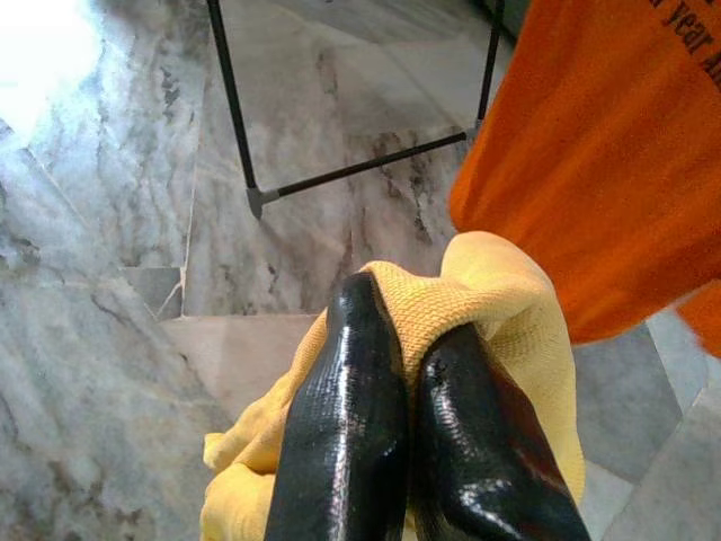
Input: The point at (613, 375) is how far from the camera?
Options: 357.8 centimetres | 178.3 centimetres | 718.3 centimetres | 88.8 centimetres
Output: 88.8 centimetres
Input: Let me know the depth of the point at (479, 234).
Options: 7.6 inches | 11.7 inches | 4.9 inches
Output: 4.9 inches
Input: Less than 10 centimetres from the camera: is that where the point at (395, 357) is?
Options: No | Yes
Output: Yes
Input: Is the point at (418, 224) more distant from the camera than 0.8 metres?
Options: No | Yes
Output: Yes
